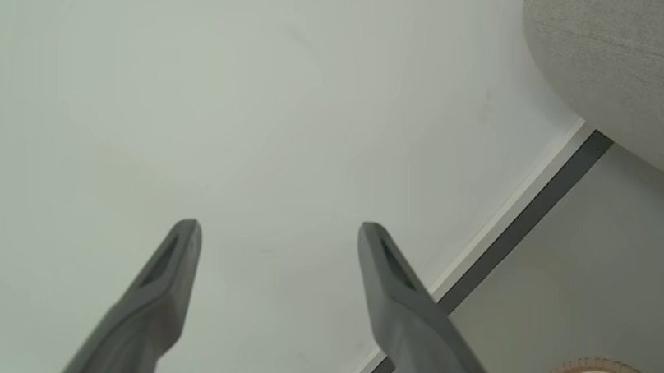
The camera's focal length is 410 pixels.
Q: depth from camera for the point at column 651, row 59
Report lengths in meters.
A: 0.262 meters.
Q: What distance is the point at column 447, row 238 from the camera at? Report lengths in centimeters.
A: 69.7 centimeters.
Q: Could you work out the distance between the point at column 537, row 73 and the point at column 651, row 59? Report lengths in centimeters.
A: 33.7 centimeters.
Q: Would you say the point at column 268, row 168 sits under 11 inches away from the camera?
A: Nope.
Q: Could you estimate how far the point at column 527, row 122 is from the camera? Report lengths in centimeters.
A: 61.3 centimeters.
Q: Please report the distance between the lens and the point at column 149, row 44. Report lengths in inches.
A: 19.5 inches.
